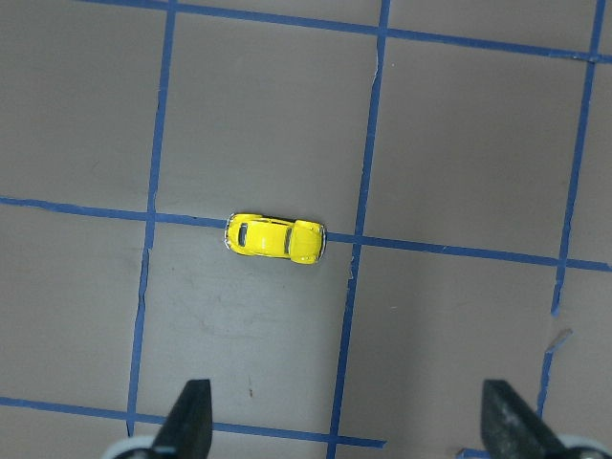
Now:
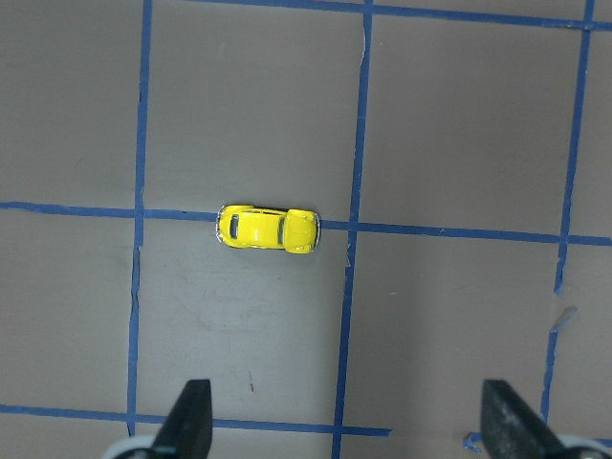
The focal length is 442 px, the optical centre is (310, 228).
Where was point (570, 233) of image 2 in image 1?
[568, 257]
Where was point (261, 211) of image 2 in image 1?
[269, 221]
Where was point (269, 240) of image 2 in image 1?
[275, 249]
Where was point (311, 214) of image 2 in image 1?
[317, 226]
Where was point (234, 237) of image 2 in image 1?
[242, 245]
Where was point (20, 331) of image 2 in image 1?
[28, 326]
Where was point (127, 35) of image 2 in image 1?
[149, 45]
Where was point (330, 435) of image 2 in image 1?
[325, 444]
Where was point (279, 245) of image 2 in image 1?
[285, 254]
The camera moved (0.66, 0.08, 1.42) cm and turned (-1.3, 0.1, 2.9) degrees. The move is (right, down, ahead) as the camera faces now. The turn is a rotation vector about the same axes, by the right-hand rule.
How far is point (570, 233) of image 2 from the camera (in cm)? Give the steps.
In image 1: (568, 257)
Lens distortion: small
With the camera's turn undone = (568, 257) rotated by (1.3, -0.1, -2.9) degrees = (568, 234)
Parallax in x = 568 - 570 = -2 px, too small to triangulate
Depth by eye ~ 50.5 cm
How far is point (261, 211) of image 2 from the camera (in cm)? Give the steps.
In image 1: (269, 221)
Lens distortion: small
With the camera's turn undone = (269, 221) rotated by (1.3, -0.1, -2.9) degrees = (268, 213)
Parallax in x = 268 - 261 = 7 px, too small to triangulate
Depth by eye ~ 48.0 cm
